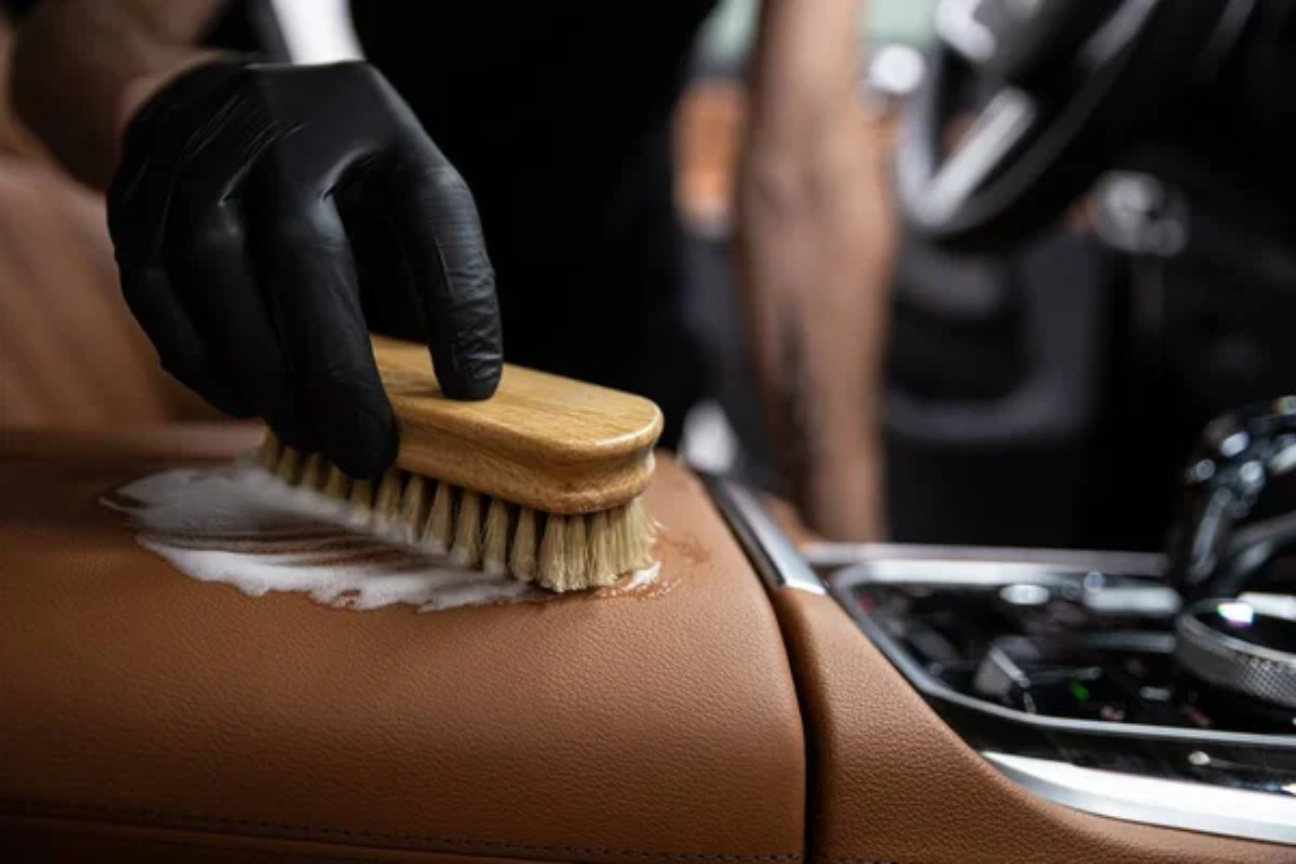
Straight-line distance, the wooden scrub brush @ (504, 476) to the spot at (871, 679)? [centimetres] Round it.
13

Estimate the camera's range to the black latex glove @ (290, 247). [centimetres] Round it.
56

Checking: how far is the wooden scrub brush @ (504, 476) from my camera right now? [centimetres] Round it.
56

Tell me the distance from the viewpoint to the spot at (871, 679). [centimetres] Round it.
55

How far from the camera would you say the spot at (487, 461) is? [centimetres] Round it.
56

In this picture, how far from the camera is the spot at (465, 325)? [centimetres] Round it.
57

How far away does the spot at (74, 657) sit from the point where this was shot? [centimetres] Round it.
51

